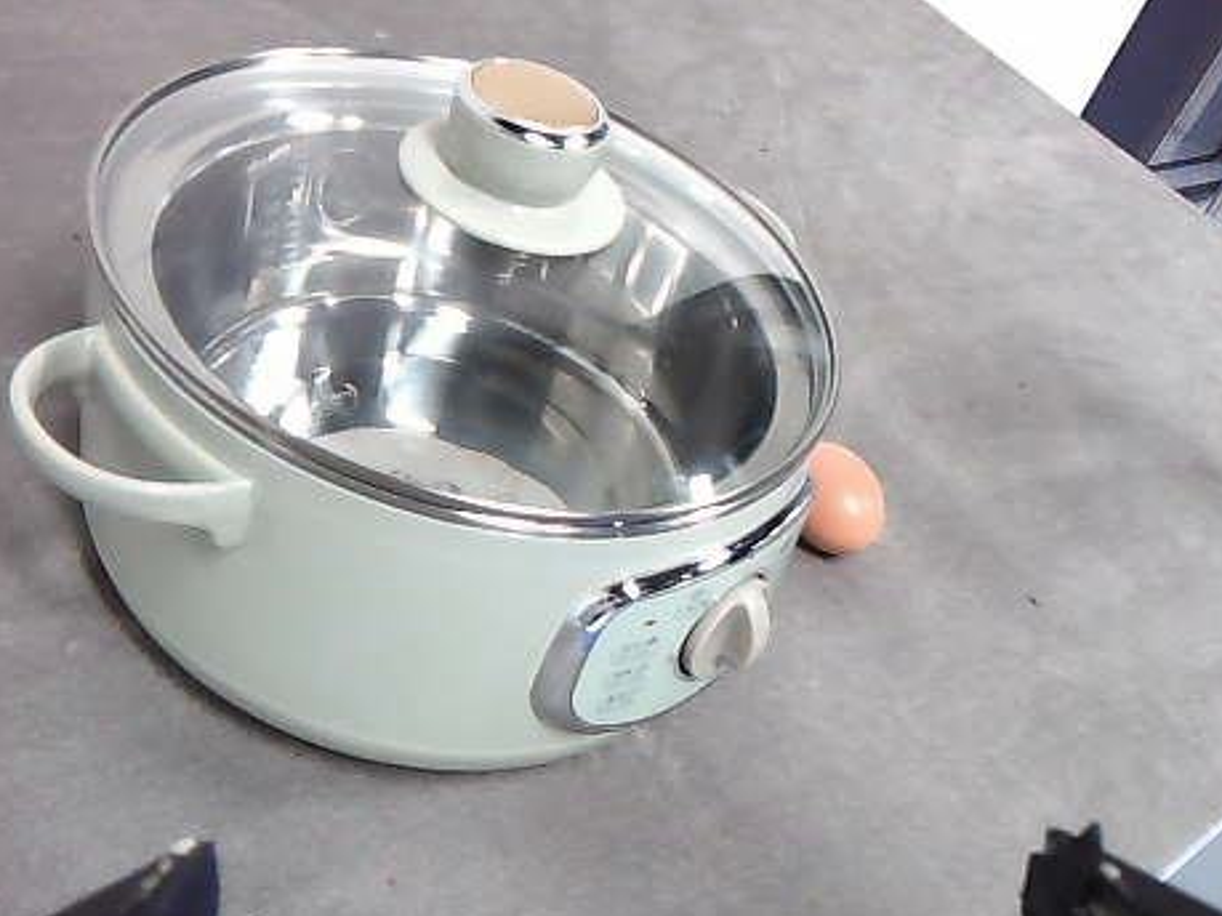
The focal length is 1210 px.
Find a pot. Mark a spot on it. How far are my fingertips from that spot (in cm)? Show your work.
Where the fingertips would meet: pixel (628, 876), depth ≈ 13.3 cm
Pot: pixel (398, 552), depth ≈ 32.5 cm
Ahead = object depth − fingertip depth = 32.5 − 13.3 = 19.2 cm
Right of the fingertips ≈ -6.2 cm
Down from the fingertips ≈ -4.8 cm
Distance = √(ahead² + right² + down²) = √(19.2² + (-6.2)² + (-4.8)²) = 20.7 cm
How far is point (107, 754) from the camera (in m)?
0.39
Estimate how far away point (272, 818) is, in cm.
39.4
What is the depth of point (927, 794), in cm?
48.8
